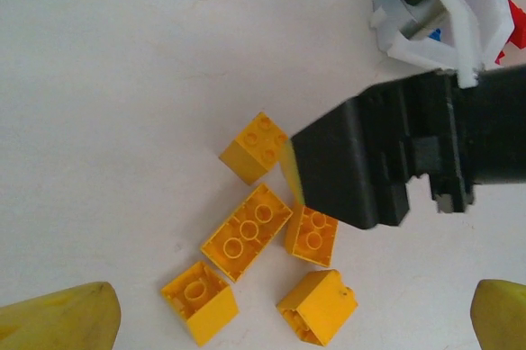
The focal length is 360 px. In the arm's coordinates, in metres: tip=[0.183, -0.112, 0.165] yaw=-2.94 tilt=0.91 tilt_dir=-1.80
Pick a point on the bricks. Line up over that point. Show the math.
Bricks: pixel (246, 243)
Going straight down, the gripper lands at: (185, 298)
Offset right in the image ≈ 0.037 m
Offset up in the image ≈ 0.035 m
Image right, in the arm's axes = (cos(yaw), sin(yaw)) = (cos(-2.94), sin(-2.94)) = (-0.980, -0.200)
Image up, in the arm's axes = (-sin(yaw), cos(yaw)) = (0.200, -0.980)
Move = offset right × image right + offset up × image up = 0.037 × (-0.980, -0.200) + 0.035 × (0.200, -0.980) = (-0.029, -0.042) m
New position = tip + move = (0.183, -0.112) + (-0.029, -0.042) = (0.154, -0.154) m
Length of the move = √((-0.029)² + (-0.042)²) = 0.051 m
Already lined up (within 0.02 m)? 0.051 ≥ 0.02, so no
